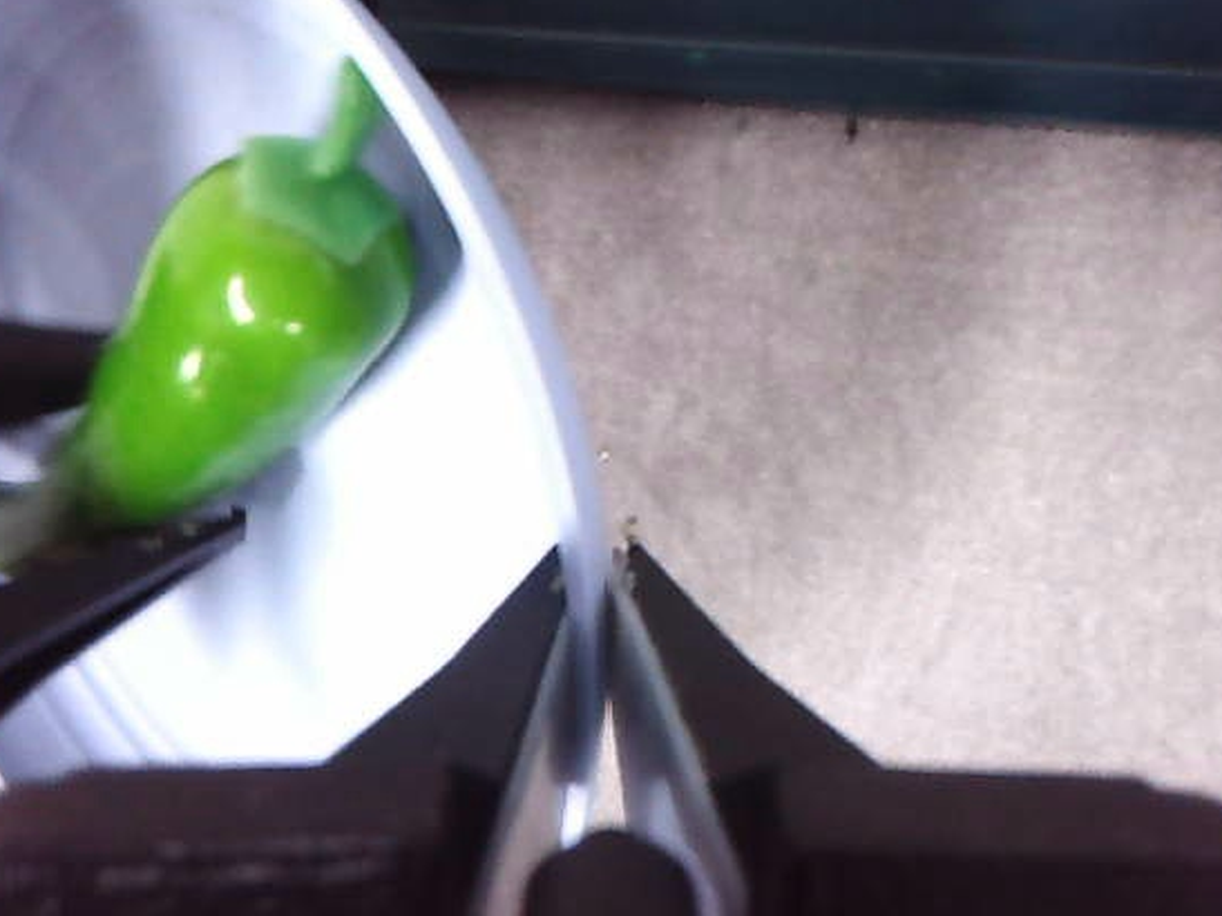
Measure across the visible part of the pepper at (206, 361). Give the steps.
True span ≈ 3.3 cm
Endpoints: (136, 287), (288, 448)
Span in pixels = √((288 − 136)² + (448 − 287)²) = 221 px
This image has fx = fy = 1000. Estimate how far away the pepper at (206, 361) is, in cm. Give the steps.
Depth = focal length × true span / span in pixels = 1000 × 3.3 / 221 = 14.9 cm
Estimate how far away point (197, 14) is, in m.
0.149
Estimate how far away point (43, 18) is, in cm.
16.3
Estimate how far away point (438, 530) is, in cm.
15.6
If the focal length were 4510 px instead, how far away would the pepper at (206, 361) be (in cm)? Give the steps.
Depth = focal length × true span / span in pixels = 4510 × 3.3 / 221 = 67.3 cm
